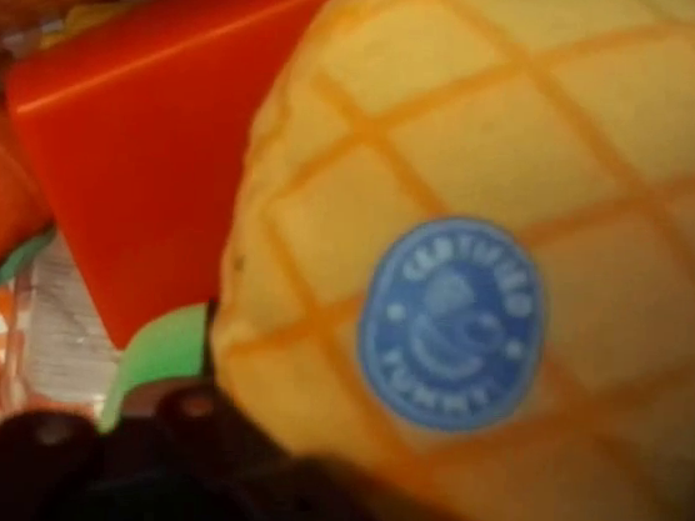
Depth to the surface at 459,251, please.
Options: 5.7 centimetres | 10.7 centimetres
10.7 centimetres
Along the viewing direction, how far away is the surface at 685,3?
Options: 5.6 centimetres | 12.0 centimetres | 17.6 centimetres | 8.2 centimetres
12.0 centimetres
Distance between the surface at 459,251 and the surface at 685,3 please
Options: 4.5 centimetres | 9.2 centimetres
4.5 centimetres
From where this photo was taken, how far away is the surface at 350,4?
Options: 4.7 centimetres | 7.6 centimetres | 12.4 centimetres
12.4 centimetres
Kindly provide the distance between the surface at 600,325 and the surface at 683,404. Answer in centimetres.
1.3 centimetres
distance the surface at 689,370 and the surface at 350,4
Options: 12.6 centimetres | 51.5 centimetres | 25.5 centimetres | 6.2 centimetres
6.2 centimetres
what is distance of the surface at 309,355 to the camera
Options: 6.3 centimetres | 11.3 centimetres | 20.1 centimetres | 3.6 centimetres
11.3 centimetres
